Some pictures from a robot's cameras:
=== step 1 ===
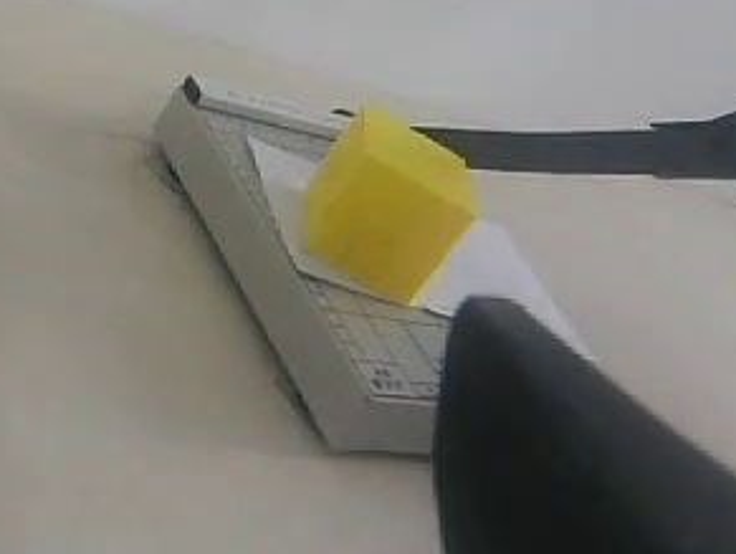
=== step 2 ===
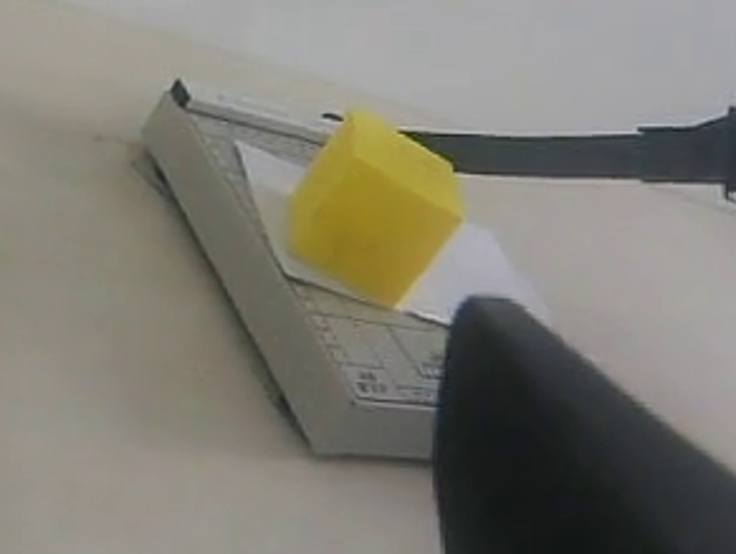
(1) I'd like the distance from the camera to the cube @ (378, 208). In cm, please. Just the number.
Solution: 57.5
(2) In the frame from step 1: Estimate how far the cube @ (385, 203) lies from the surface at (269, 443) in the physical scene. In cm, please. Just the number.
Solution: 12.7
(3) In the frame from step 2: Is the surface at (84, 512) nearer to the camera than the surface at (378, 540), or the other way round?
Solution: surface at (84, 512)
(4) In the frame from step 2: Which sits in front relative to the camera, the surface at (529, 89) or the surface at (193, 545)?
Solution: surface at (193, 545)
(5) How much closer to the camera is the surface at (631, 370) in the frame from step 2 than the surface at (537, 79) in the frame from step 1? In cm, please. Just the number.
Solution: 20.2
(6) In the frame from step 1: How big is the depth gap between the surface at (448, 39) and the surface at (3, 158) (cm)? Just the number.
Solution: 31.8
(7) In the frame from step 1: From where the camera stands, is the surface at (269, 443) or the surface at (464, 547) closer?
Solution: surface at (464, 547)
